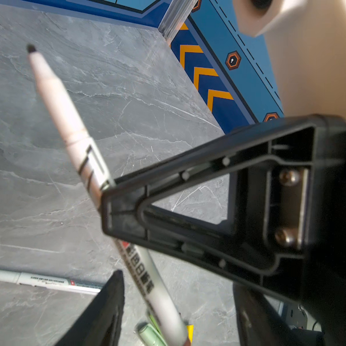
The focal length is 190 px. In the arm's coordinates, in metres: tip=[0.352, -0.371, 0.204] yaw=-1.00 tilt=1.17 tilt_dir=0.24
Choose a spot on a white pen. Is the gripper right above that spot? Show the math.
White pen: pixel (60, 110)
Going straight down, the gripper lands at: (181, 279)
Gap right in the picture ≈ -0.071 m
Gap up in the picture ≈ 0.042 m
Picture right, in the arm's axes = (cos(yaw), sin(yaw)) = (cos(-1.00), sin(-1.00)) = (0.540, -0.841)
Picture up, in the arm's axes = (-sin(yaw), cos(yaw)) = (0.841, 0.540)
Move = gap right · picture right + gap up · picture up = -0.071 · (0.540, -0.841) + 0.042 · (0.841, 0.540) = (-0.003, 0.082) m
Target = tip + move = (0.352, -0.371) + (-0.003, 0.082) = (0.349, -0.289) m
Distance to move = √((-0.003)² + 0.082²) = 0.082 m
Lined up (within 0.02 m)? 0.082 ≥ 0.02, so no
